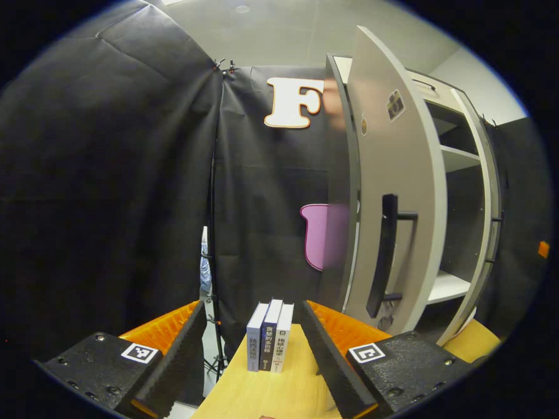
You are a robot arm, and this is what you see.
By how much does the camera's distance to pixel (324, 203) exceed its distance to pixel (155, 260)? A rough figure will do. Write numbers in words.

twenty-seven centimetres

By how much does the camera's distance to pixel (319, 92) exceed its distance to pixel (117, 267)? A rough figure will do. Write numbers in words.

thirty-eight centimetres

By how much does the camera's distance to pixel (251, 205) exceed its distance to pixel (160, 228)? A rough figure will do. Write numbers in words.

twenty-six centimetres

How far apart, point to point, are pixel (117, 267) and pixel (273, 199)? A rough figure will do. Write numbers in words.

fifty-eight centimetres

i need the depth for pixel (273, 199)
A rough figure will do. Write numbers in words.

seventy-five centimetres

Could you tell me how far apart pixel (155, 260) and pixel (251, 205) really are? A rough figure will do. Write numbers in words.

forty-one centimetres

